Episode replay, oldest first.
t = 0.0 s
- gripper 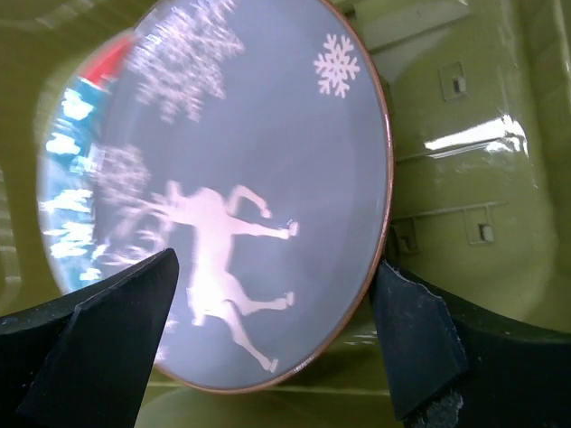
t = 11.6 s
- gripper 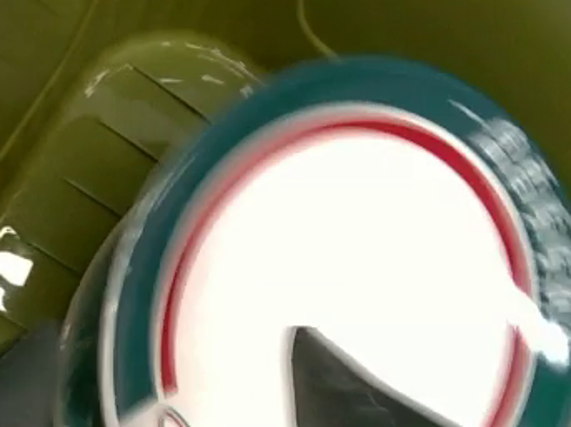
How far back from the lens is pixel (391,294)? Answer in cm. about 20 cm
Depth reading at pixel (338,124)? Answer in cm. about 18 cm
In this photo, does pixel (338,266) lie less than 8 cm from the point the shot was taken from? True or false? false
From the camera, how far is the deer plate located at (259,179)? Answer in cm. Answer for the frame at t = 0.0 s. about 17 cm
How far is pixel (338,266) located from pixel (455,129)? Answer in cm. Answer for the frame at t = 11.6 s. about 5 cm
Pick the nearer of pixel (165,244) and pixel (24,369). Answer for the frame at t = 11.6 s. pixel (24,369)
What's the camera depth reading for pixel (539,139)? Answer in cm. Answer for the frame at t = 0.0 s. about 16 cm
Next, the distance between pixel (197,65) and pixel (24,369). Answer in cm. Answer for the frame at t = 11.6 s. about 23 cm
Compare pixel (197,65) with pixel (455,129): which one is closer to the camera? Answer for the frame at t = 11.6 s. pixel (455,129)
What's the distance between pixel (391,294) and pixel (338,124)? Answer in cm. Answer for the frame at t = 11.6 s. about 5 cm
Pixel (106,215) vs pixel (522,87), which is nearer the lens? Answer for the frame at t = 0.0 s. pixel (522,87)
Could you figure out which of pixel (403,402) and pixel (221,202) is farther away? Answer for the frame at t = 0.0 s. pixel (221,202)
